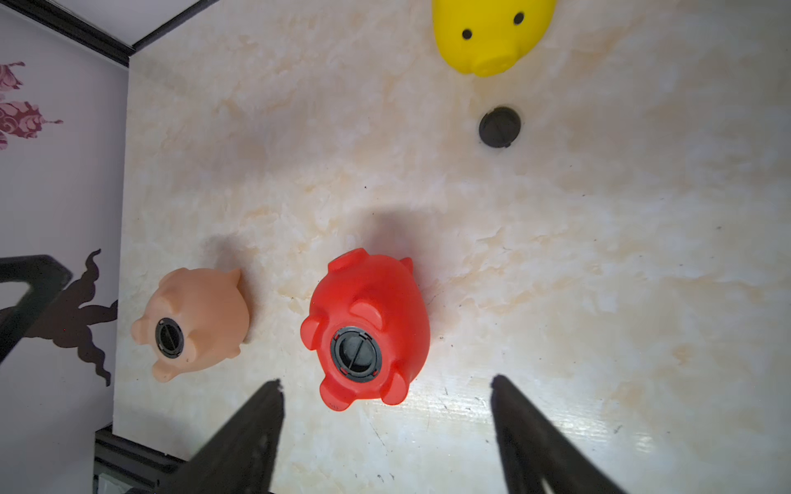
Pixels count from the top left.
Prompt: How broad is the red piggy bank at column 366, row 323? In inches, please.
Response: 4

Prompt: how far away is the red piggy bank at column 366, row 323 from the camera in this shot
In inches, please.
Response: 8

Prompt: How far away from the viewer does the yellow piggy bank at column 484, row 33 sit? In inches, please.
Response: 8

